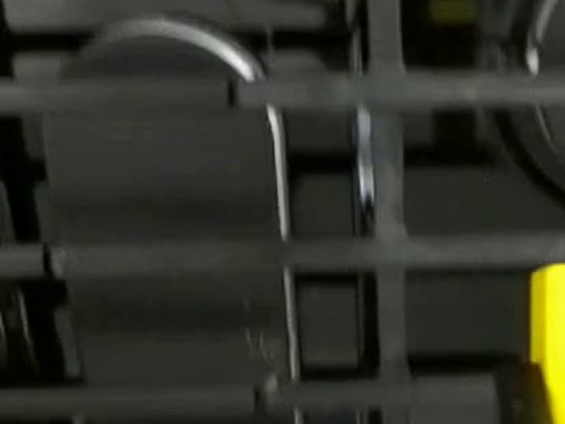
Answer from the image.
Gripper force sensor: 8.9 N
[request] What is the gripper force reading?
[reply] The gripper force reading is 8.9 N.
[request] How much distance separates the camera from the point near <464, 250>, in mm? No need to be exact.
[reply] 314 mm
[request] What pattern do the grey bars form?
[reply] A grid
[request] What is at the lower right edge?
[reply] A bright yellow object
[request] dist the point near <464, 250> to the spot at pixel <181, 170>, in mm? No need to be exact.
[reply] 94 mm
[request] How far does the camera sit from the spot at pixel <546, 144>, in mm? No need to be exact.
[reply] 316 mm
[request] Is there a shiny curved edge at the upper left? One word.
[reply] Yes
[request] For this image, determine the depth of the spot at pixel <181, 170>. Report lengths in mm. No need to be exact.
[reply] 331 mm
